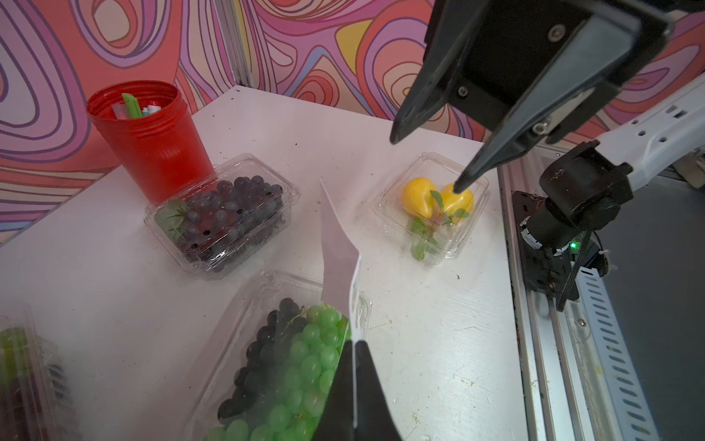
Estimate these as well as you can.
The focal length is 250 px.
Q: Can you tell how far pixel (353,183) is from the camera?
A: approx. 18.6 inches
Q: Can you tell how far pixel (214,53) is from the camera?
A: approx. 25.1 inches
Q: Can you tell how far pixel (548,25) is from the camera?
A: approx. 4.6 inches
